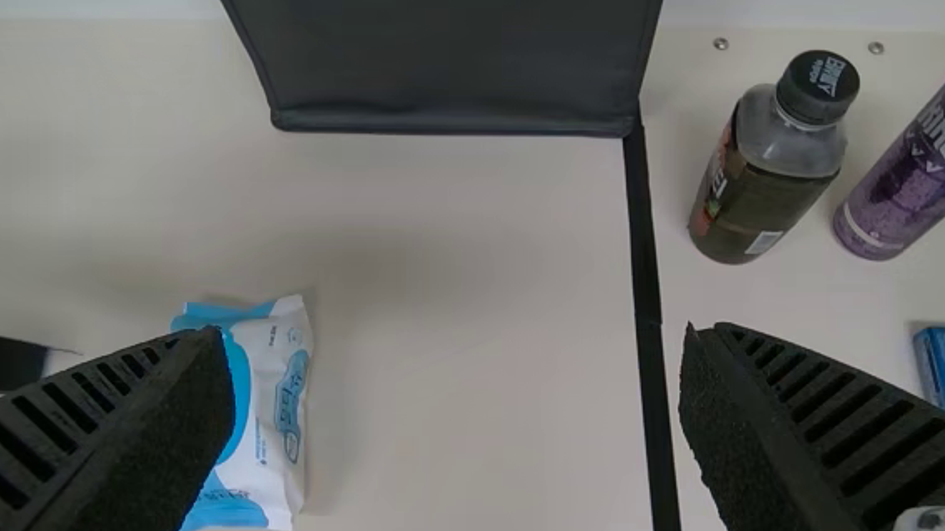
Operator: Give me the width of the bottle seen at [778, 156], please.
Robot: 6.8 cm.
